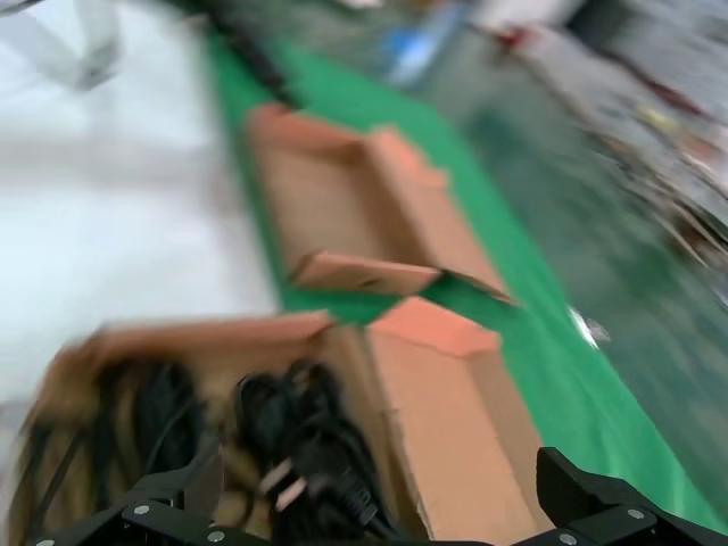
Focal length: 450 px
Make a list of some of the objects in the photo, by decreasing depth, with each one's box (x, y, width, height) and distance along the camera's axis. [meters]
open cardboard box: [248, 106, 263, 195], 0.612 m
open cardboard box: [31, 298, 518, 247], 0.415 m
black cable bundle: [234, 361, 169, 184], 0.283 m
black cable bundle: [14, 356, 191, 181], 0.279 m

